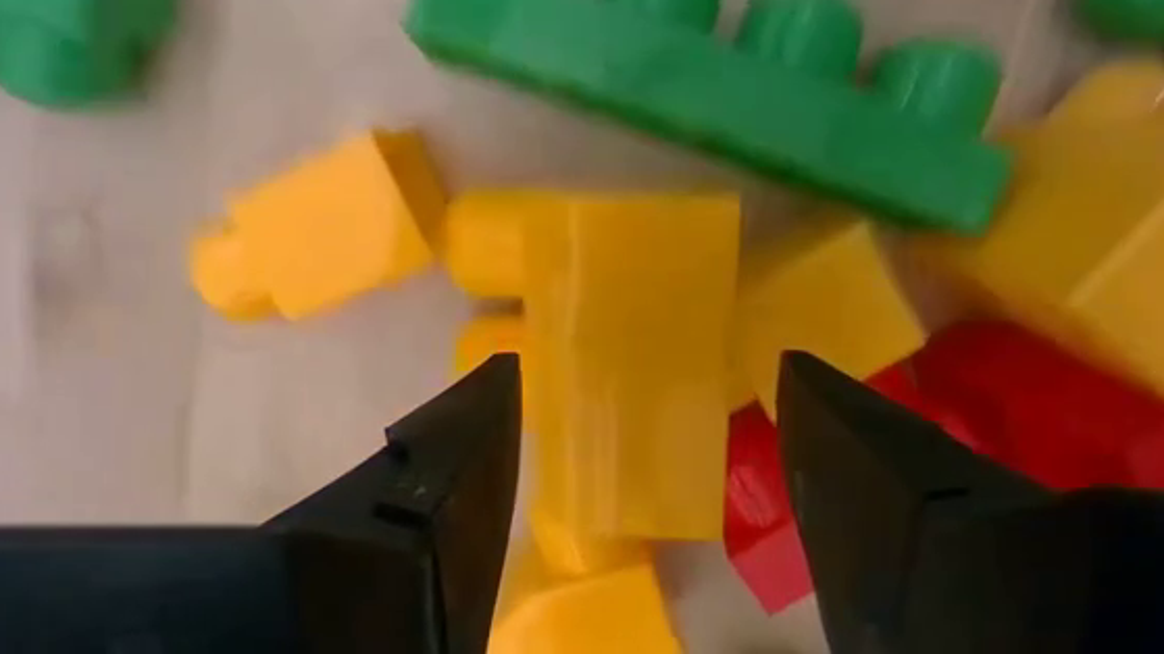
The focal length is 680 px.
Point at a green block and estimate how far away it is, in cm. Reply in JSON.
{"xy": [619, 51], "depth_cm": 13.2}
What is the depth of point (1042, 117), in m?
0.16
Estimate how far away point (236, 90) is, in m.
0.17
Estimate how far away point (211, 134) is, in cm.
17.0
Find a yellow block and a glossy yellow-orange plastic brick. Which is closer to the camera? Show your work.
Yellow block: at (327, 234), depth ~ 14.5 cm
Glossy yellow-orange plastic brick: at (631, 255), depth ~ 10.9 cm
Comparison: 10.9 < 14.5
Closer: glossy yellow-orange plastic brick
